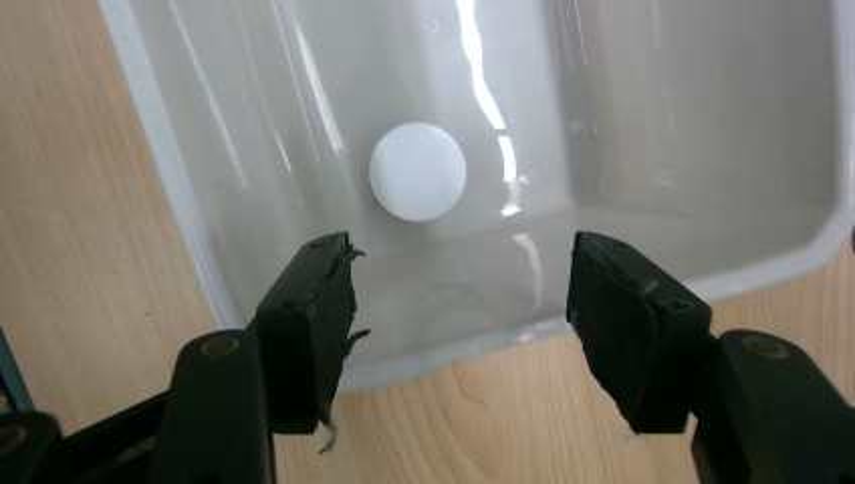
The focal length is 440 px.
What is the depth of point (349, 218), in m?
0.236
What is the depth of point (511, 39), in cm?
22.3
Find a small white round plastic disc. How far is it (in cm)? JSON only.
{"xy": [416, 168], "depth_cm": 18.2}
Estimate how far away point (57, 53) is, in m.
0.213
